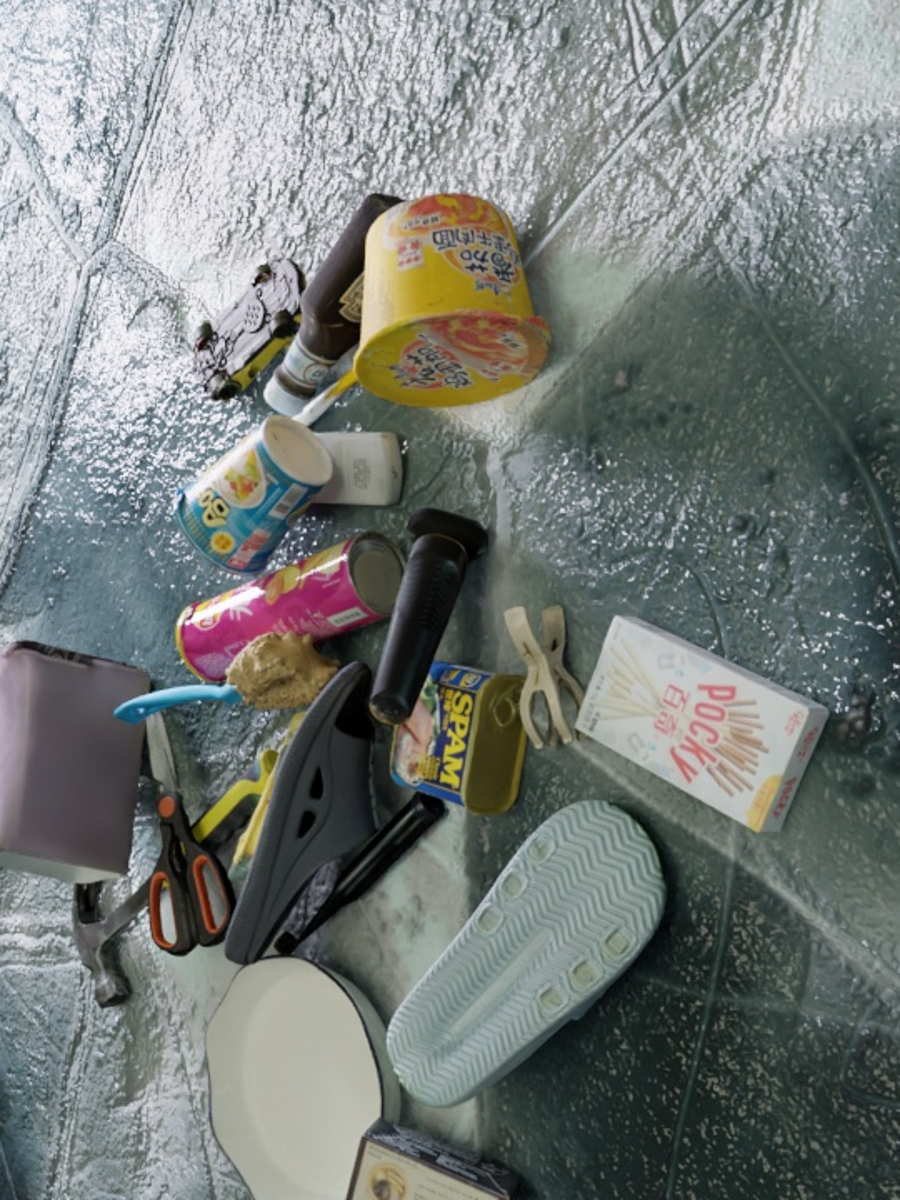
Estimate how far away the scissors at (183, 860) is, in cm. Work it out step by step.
Edges: (160, 712), (160, 950)
Real size parallel to the image plane: about 20.5 cm
Size in the image = 950 - 712 = 238 px
Focal length: about 1530 px
Distance from the camera = focal length * real size / size in the image = 1530 * 20.5 / 238 = 131.8 cm
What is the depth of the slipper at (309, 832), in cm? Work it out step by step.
Edges: (365, 663), (236, 964)
Real size parallel to the image plane: about 25.5 cm
Size in the image = sqrt((365 - 236)^2 + (964 - 663)^2) = 327 px
Distance from the camera = focal length * real size / size in the image = 1530 * 25.5 / 327 = 119.3 cm
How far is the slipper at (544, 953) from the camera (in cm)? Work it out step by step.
Edges: (637, 821), (421, 1103)
Real size parallel to the image plane: about 24.2 cm
Size in the image = sqrt((637 - 421)^2 + (1103 - 821)^2) = 355 px
Distance from the camera = focal length * real size / size in the image = 1530 * 24.2 / 355 = 104.3 cm
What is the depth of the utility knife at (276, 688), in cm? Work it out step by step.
Edges: (332, 657), (234, 869)
Real size parallel to the image plane: about 19.1 cm
Size in the image = sqrt((332 - 234)^2 + (869 - 657)^2) = 234 px
Distance from the camera = focal length * real size / size in the image = 1530 * 19.1 / 234 = 124.9 cm
